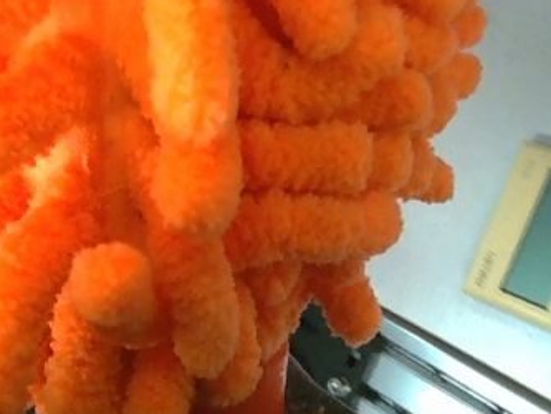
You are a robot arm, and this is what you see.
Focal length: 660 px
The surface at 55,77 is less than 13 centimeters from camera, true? Yes
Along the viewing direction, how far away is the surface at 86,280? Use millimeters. 62
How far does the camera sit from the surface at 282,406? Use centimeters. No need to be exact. 9
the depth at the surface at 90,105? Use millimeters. 65
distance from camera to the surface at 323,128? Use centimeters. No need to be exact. 8
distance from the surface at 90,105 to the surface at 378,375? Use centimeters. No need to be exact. 33
